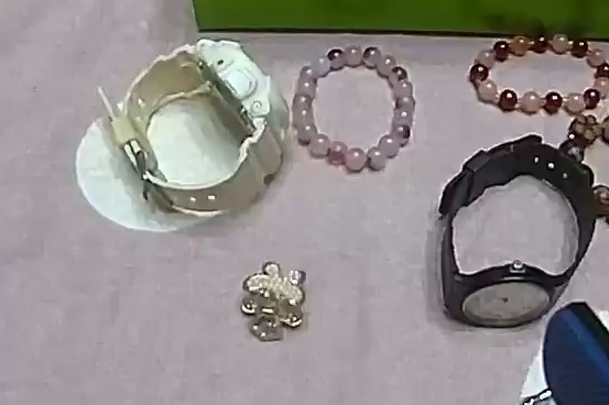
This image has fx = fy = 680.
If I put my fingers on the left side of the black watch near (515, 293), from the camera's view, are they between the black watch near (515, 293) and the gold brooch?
yes
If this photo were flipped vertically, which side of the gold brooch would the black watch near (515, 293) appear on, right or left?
right
